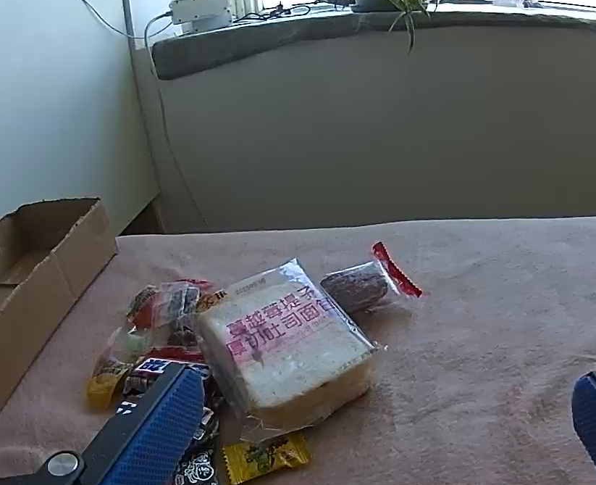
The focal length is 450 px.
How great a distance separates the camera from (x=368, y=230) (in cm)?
43.0

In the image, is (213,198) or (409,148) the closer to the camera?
(409,148)

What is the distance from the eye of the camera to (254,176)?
0.875 m

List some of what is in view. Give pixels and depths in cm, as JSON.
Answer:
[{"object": "empty cardboard box", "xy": [13, 294], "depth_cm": 31.0}, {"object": "yellow candy", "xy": [266, 457], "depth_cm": 22.4}, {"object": "red-ended sausage stick", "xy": [371, 283], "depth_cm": 31.4}]

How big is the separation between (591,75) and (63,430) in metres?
0.909

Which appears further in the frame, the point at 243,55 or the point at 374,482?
the point at 243,55

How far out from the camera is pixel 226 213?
36.51 inches

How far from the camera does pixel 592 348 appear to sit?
244mm

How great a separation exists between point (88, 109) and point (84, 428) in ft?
2.021

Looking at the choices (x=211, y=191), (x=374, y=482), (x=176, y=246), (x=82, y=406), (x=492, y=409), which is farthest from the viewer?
(x=211, y=191)

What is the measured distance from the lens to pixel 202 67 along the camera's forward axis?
79.7 centimetres

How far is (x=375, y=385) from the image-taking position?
26.7 cm

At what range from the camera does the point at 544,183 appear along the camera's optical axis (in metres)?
0.768

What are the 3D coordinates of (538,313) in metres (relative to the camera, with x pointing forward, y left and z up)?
(0.288, -0.174, -0.053)

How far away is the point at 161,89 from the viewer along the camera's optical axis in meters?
0.833

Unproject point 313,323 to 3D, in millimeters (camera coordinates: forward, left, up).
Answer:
(269, -9, -49)

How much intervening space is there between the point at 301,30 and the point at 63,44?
16.55 inches

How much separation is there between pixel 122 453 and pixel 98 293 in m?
0.371
